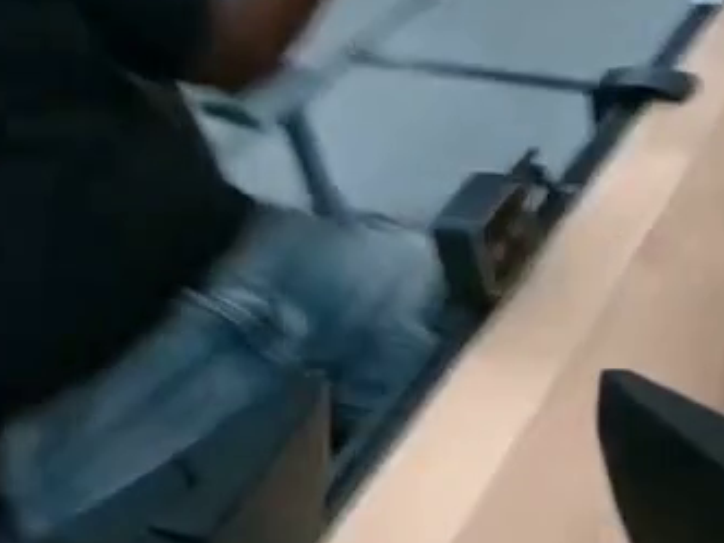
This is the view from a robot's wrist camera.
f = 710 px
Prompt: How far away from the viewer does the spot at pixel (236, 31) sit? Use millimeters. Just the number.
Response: 675

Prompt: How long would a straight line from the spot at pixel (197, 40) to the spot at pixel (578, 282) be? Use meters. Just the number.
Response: 0.48

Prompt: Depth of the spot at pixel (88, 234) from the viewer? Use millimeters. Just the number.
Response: 574

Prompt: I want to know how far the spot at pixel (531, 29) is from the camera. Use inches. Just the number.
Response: 88

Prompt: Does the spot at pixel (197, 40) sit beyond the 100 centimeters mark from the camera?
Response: no

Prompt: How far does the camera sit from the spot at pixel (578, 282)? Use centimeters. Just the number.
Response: 34

